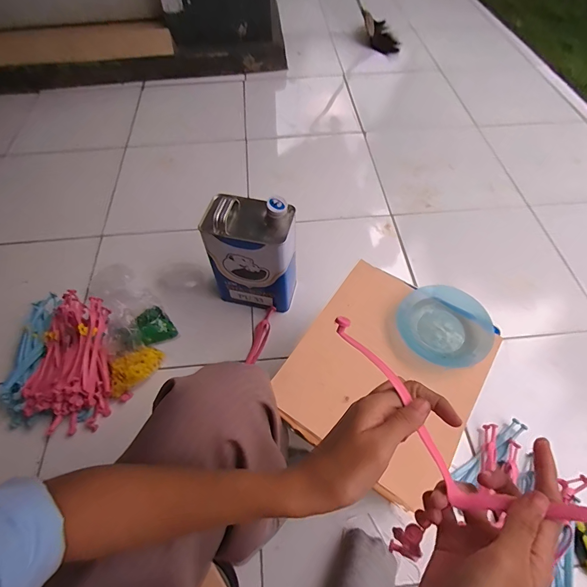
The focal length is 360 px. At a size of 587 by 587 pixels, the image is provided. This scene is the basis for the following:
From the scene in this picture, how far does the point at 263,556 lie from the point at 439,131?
47.15 inches

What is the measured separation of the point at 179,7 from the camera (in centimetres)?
118.9

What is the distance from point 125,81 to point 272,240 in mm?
1063

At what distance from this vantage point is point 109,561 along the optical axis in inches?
11.41

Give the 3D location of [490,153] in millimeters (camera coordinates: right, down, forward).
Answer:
(599, -424, 1078)

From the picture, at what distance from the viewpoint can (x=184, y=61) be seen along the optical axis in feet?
4.217

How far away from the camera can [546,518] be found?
227 millimetres

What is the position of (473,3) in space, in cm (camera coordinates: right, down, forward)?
(76.7, -123.5, 151.8)

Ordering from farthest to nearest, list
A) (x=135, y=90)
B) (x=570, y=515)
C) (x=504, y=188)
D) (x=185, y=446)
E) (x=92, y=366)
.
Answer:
(x=135, y=90), (x=504, y=188), (x=92, y=366), (x=185, y=446), (x=570, y=515)

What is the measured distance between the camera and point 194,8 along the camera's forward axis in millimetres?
1190

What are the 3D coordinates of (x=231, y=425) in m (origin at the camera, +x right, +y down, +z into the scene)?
(-0.052, 0.111, 0.301)

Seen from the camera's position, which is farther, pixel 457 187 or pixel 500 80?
pixel 500 80

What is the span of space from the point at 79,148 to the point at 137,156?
19.5 cm

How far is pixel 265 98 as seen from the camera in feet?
4.693

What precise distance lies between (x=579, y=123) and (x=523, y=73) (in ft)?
0.985

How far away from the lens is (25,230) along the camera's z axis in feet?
3.706

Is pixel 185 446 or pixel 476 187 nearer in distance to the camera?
pixel 185 446

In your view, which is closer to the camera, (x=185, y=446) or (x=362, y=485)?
(x=362, y=485)

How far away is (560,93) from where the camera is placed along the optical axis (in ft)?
4.141

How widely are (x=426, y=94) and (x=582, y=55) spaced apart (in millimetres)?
1189

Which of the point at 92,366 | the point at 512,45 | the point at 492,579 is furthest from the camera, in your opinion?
the point at 512,45

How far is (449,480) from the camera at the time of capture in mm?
251

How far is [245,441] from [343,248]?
26.84 inches
